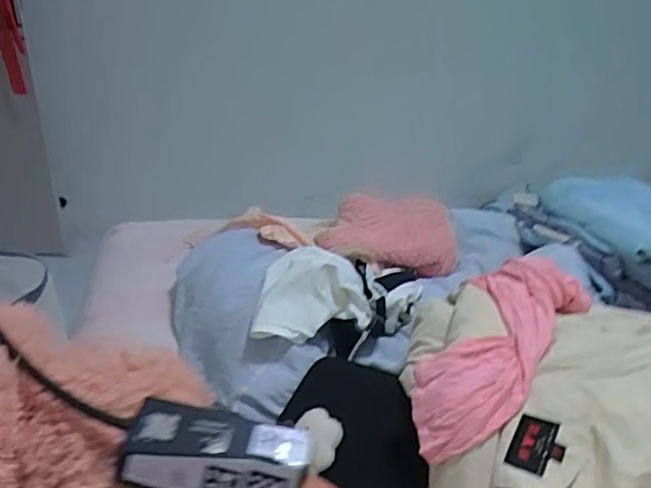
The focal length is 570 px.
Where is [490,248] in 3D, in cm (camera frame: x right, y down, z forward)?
(38.5, 1.1, 133.6)

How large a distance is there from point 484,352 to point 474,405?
70mm

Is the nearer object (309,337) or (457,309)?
(457,309)

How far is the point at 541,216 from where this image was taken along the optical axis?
4.740ft

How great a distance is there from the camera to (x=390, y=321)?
0.99 meters

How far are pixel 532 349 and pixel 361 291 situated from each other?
36.9 cm

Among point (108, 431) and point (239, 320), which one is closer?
point (108, 431)

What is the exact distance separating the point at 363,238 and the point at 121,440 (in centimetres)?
98.8

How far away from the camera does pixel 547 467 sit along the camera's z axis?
62.1cm

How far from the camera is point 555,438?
2.088ft

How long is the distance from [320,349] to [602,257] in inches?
25.55

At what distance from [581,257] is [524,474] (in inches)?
27.37

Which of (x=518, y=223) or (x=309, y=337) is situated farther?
(x=518, y=223)

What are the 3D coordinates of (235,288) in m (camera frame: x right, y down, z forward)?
(-0.169, 0.083, 1.073)

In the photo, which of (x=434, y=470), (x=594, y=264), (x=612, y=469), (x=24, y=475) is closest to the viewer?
(x=24, y=475)

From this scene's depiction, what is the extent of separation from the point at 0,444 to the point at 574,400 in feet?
2.04

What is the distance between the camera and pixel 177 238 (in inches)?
60.81

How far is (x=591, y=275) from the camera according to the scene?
120.7 cm

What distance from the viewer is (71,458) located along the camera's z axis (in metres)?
0.22

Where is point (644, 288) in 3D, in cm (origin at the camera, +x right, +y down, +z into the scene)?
(66.7, 9.2, 119.6)

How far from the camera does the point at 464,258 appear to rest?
4.371ft

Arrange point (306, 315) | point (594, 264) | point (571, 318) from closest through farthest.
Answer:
point (571, 318) < point (306, 315) < point (594, 264)

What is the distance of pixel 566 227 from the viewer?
133.5cm
